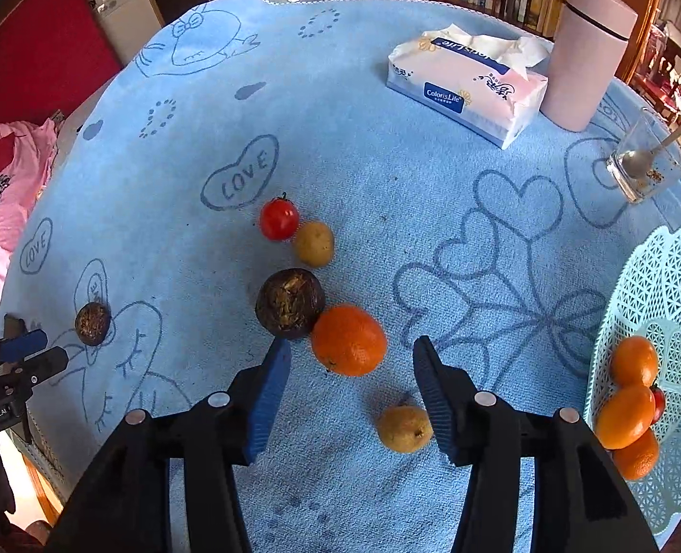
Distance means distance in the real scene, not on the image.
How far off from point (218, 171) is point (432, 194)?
0.173 m

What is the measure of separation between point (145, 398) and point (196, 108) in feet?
0.966

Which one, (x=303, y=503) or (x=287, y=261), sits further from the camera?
(x=287, y=261)

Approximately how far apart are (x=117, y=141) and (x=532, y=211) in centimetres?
43.2

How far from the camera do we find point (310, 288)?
6.38 inches

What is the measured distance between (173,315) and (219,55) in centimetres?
35.9

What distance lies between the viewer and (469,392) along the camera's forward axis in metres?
0.081

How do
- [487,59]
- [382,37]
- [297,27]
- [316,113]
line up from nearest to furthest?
[487,59]
[316,113]
[382,37]
[297,27]

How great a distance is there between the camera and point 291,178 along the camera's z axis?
0.211m

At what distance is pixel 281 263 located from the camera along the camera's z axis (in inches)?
7.42

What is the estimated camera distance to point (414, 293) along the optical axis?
169 millimetres

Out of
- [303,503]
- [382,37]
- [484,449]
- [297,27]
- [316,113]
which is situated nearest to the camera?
[484,449]

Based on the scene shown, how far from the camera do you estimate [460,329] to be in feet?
0.521

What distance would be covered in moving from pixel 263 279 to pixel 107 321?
0.498 feet

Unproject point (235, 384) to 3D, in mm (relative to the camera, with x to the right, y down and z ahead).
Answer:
(-34, 35, 88)

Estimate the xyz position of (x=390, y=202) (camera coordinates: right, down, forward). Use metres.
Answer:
(0.033, -0.050, 0.192)

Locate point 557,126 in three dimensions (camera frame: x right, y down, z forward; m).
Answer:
(0.208, -0.144, 0.200)

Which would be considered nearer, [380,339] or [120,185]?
[380,339]

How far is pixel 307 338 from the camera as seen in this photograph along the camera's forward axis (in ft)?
0.560

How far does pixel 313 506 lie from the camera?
13.3 centimetres

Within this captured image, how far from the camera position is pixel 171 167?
23.7 cm

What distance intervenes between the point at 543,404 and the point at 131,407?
0.279 m

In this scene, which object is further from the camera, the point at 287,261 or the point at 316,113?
the point at 316,113
